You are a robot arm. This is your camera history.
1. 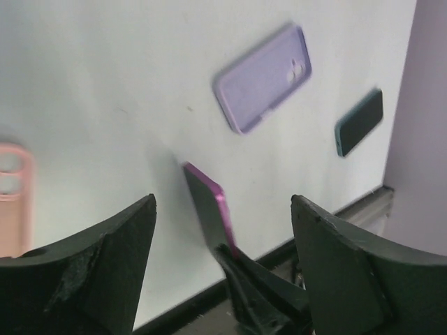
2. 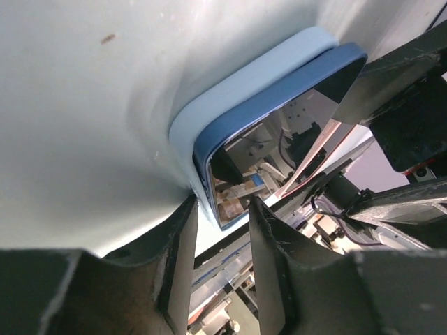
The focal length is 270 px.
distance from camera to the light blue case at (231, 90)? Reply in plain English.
The estimated depth of the light blue case at (231, 90) from the camera is 9.3 cm.
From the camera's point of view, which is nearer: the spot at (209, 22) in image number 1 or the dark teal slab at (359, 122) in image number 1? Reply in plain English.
In the comparison between the spot at (209, 22) in image number 1 and the dark teal slab at (359, 122) in image number 1, the closer to the camera is the spot at (209, 22) in image number 1.
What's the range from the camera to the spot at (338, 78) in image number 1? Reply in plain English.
The picture puts the spot at (338, 78) in image number 1 at a depth of 43.3 cm.
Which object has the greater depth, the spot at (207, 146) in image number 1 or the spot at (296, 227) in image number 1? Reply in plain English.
Ranking the spot at (207, 146) in image number 1 and the spot at (296, 227) in image number 1 by depth, the farther comes out as the spot at (207, 146) in image number 1.
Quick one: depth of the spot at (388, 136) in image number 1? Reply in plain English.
The camera is separated from the spot at (388, 136) in image number 1 by 60.8 cm.
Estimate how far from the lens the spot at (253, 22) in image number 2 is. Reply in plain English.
The spot at (253, 22) in image number 2 has a depth from the camera of 8.3 cm.
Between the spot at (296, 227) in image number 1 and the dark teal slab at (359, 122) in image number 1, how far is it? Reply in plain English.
Measured point to point, the dark teal slab at (359, 122) in image number 1 and the spot at (296, 227) in image number 1 are 43.0 cm apart.
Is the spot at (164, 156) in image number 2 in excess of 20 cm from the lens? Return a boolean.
false
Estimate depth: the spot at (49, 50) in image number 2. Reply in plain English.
The distance between the lens and the spot at (49, 50) in image number 2 is 5.0 cm.
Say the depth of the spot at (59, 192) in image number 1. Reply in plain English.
The spot at (59, 192) in image number 1 lies at roughly 23.0 cm from the camera.
